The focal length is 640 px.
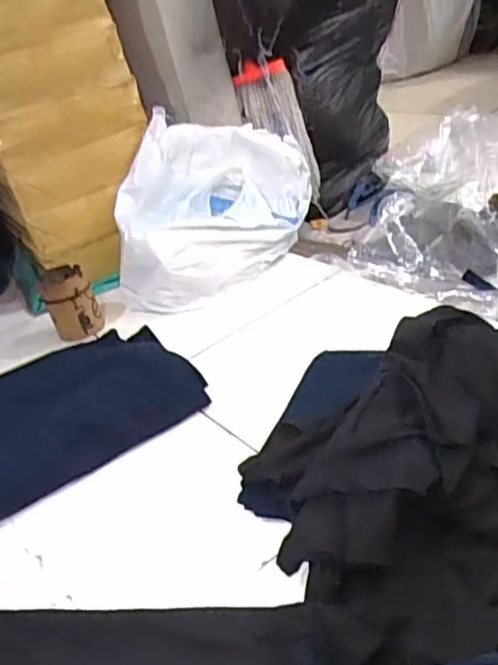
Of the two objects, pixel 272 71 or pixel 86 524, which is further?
pixel 272 71

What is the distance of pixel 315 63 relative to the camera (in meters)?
1.612

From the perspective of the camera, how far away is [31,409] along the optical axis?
98.6 cm

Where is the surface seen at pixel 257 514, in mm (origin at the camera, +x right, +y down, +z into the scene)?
(9, 202, 700)

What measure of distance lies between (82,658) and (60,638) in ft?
0.120

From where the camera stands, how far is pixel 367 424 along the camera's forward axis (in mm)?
592

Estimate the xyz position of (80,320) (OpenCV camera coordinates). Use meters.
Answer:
(-0.308, -0.020, 1.192)

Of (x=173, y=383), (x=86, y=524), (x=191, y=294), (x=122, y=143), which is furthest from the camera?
(x=122, y=143)

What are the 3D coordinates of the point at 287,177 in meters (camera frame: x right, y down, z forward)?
(0.075, -0.295, 1.255)

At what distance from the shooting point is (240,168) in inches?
50.09

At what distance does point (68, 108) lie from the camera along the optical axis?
129.4 cm

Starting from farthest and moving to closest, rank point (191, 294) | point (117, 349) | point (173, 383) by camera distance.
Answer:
1. point (191, 294)
2. point (117, 349)
3. point (173, 383)

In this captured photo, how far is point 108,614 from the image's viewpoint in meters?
0.631

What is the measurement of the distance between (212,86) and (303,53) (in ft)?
1.224

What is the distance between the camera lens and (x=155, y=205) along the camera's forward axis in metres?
1.320

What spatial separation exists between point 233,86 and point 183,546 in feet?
3.281

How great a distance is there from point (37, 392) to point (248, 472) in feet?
1.489

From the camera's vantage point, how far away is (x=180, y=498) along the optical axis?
775 millimetres

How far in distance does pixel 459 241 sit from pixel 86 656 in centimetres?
93.2

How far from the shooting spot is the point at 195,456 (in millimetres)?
819

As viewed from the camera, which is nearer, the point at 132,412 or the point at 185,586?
the point at 185,586

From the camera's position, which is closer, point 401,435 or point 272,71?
point 401,435

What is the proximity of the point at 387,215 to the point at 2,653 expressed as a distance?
42.47 inches
